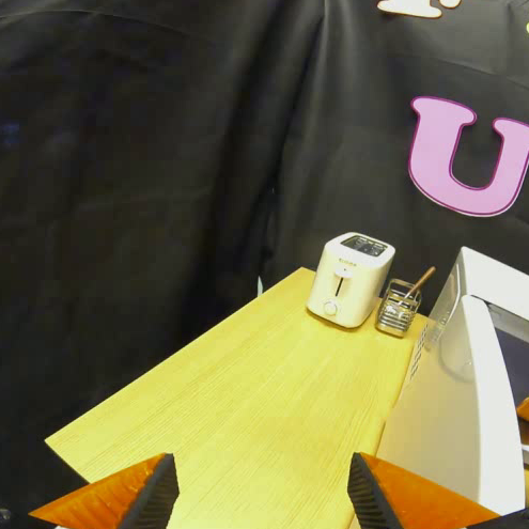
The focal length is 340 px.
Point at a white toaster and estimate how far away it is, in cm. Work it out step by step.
Location: (351, 280)
Edges: (318, 267), (380, 291)
Apparent span = √((380 − 318)² + (291 − 267)²) = 66 px
Actual span ≈ 13.8 cm
Depth = focal length × actual span ÷ apparent span = 340 × 13.8 ÷ 66 = 71.1 cm
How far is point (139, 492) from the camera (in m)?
0.10
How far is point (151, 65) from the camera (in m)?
0.40
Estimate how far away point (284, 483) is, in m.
0.35
